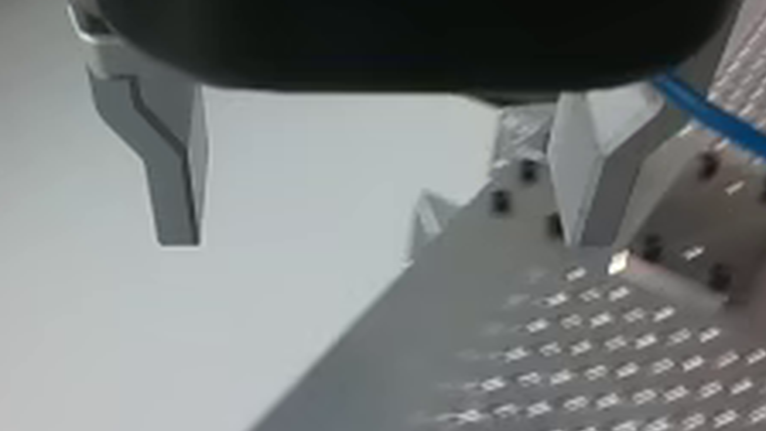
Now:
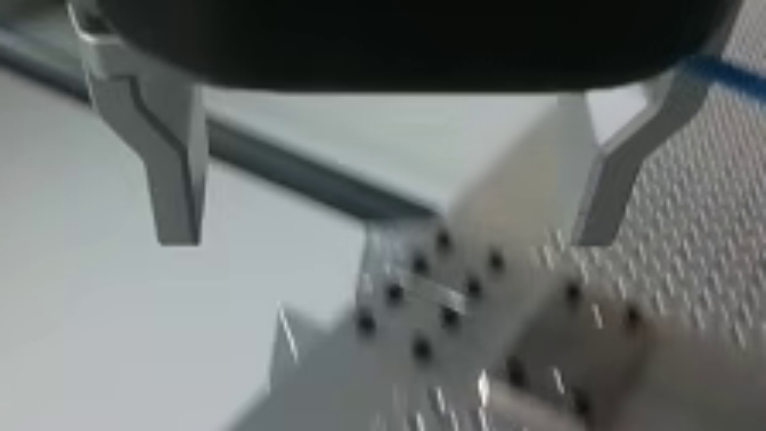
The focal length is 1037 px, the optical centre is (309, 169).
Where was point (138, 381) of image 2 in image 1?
[279, 266]
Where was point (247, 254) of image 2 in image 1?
[377, 140]
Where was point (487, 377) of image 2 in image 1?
[625, 255]
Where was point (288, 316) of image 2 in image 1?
[429, 201]
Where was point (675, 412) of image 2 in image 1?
out of view
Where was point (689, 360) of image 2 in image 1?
out of view
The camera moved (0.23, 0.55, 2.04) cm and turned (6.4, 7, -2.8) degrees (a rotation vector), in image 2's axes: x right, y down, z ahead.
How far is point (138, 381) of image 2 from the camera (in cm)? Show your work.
In image 1: (279, 266)
Lens distortion: small
With the camera's turn undone = (279, 266) rotated by (-6.4, -7, 2.8) degrees = (142, 382)
Parallax in x = 142 - 138 = 4 px, too small to triangulate
Depth ~ 142.6 cm
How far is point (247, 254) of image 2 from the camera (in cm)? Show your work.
In image 1: (377, 140)
Lens distortion: small
With the camera's turn undone = (377, 140) rotated by (-6.4, -7, 2.8) degrees = (249, 256)
Parallax in x = 249 - 247 = 2 px, too small to triangulate
Depth ~ 169.3 cm
